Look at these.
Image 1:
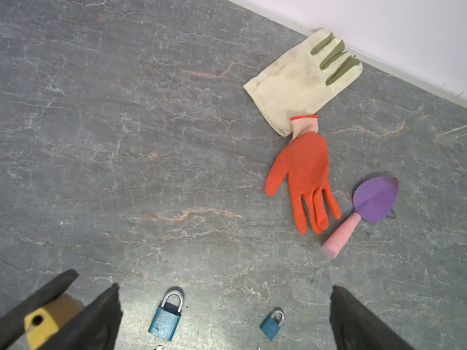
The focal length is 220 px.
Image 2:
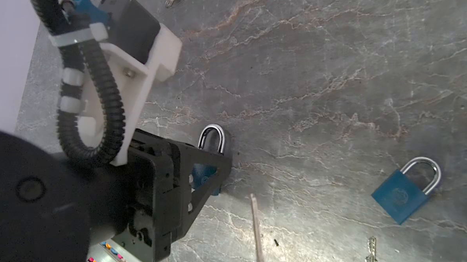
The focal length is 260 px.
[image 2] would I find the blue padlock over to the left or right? right
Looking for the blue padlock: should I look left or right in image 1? left
